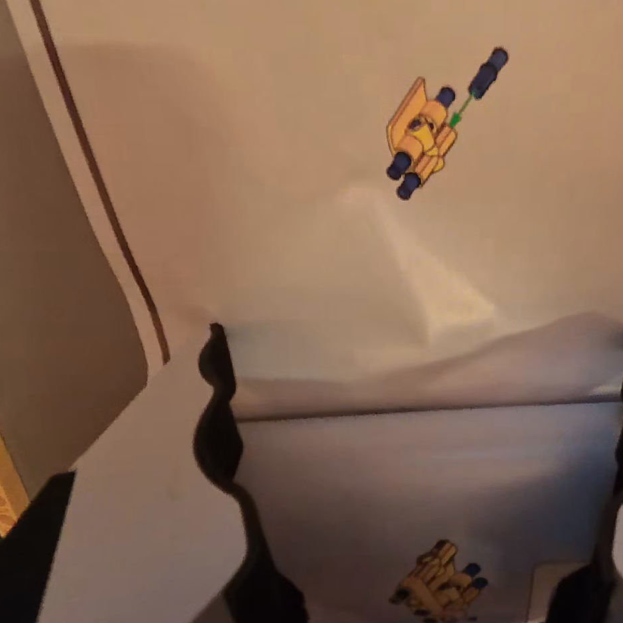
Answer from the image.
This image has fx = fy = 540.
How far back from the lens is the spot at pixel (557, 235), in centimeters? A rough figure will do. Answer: Looks like 13 centimeters.
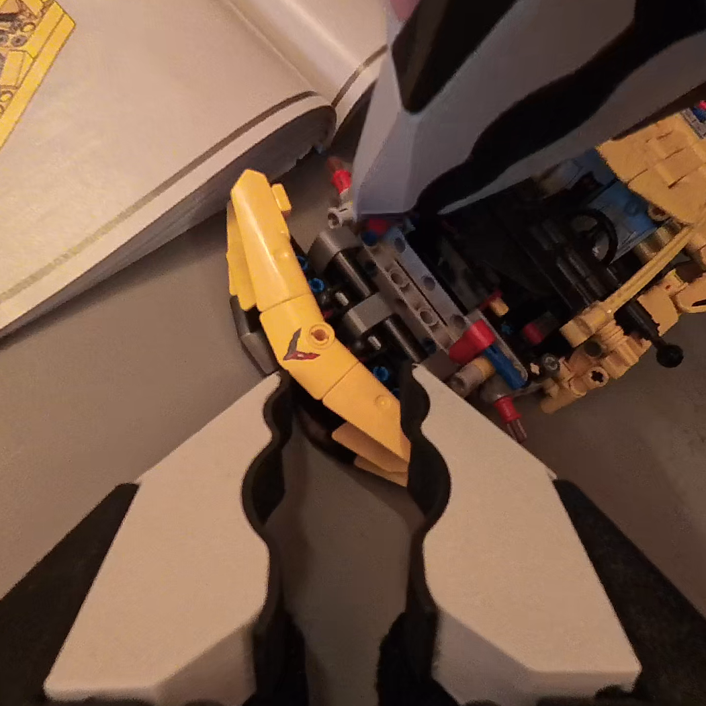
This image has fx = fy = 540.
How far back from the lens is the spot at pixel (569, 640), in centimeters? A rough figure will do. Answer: Looks like 6 centimeters.
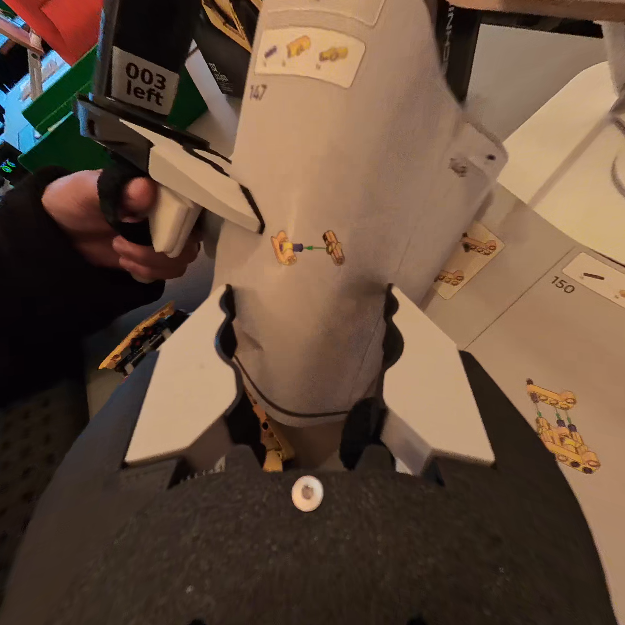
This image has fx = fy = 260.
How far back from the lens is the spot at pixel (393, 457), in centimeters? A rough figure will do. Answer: Looks like 7 centimeters.
